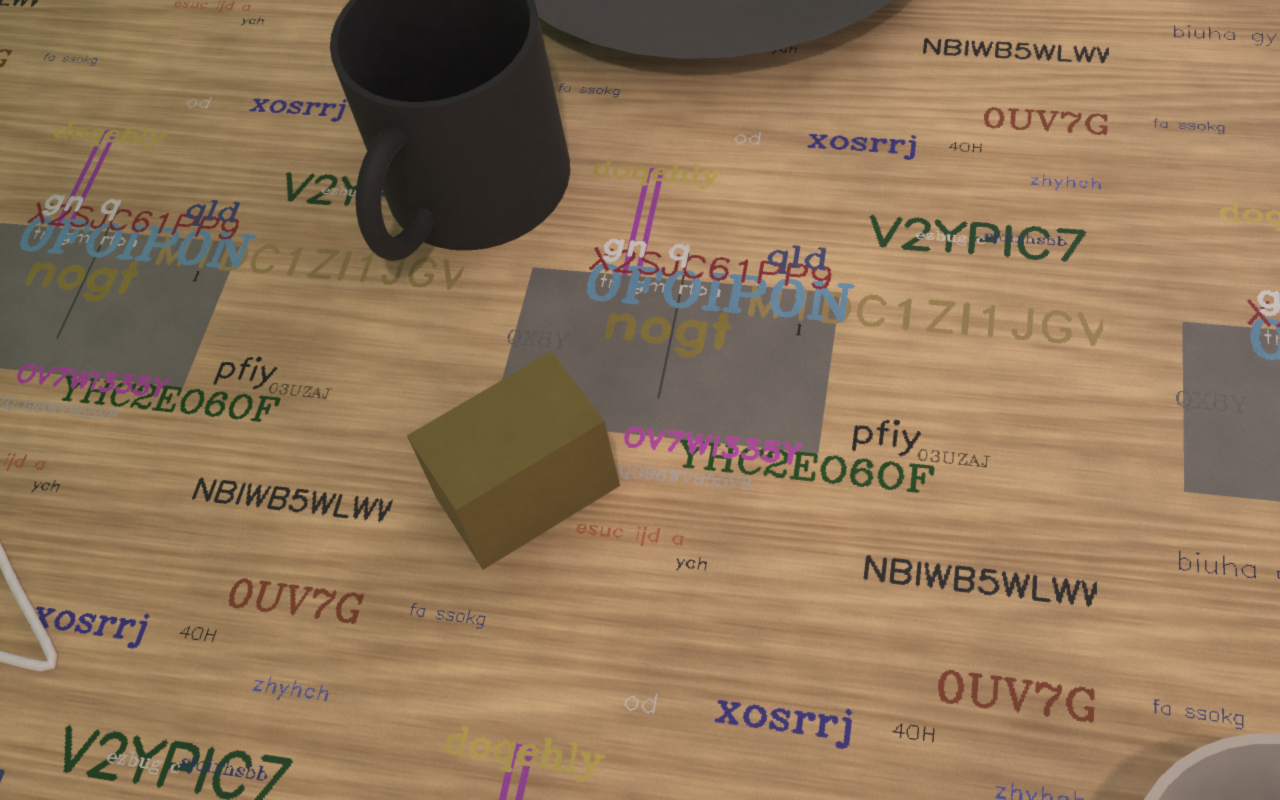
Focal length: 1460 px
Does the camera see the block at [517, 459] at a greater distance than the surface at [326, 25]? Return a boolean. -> false
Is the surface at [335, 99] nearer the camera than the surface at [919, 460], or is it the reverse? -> the surface at [919, 460]
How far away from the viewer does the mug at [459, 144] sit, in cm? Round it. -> 58 cm
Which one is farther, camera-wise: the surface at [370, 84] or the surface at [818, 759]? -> the surface at [370, 84]
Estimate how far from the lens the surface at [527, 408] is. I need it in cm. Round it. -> 53 cm
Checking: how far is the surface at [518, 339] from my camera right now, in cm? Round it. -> 61 cm
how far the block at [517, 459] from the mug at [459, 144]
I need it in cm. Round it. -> 14 cm
